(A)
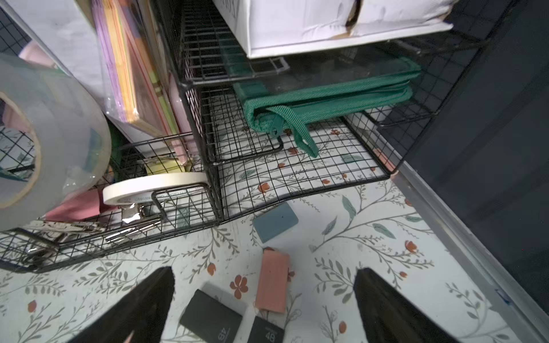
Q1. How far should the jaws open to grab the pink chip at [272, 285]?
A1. For the pink chip at [272, 285], the width is 2.4 cm.

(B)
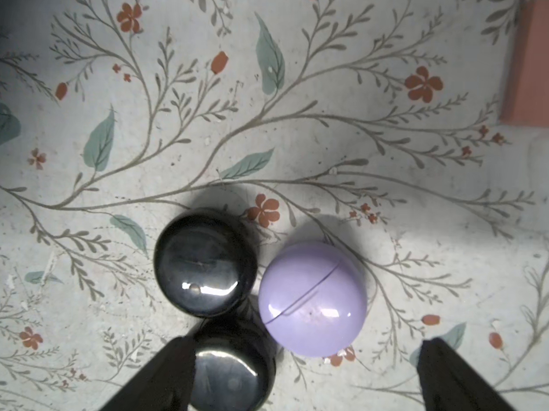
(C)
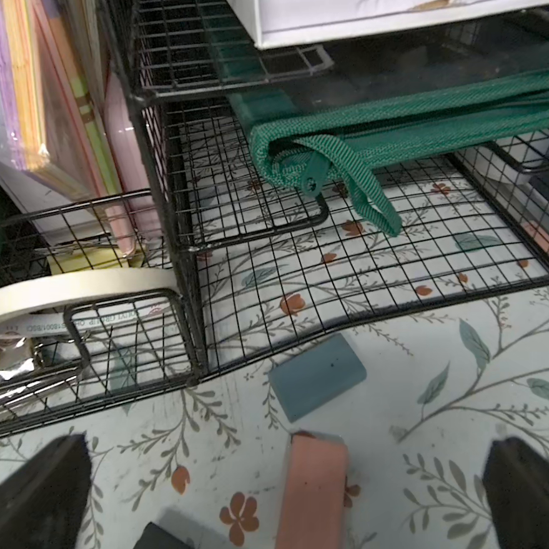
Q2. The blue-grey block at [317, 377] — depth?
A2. The camera's distance to the blue-grey block at [317, 377] comes out to 20.9 cm.

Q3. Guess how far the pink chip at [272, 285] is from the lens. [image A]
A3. Looking through the camera, the pink chip at [272, 285] is about 16.5 cm away.

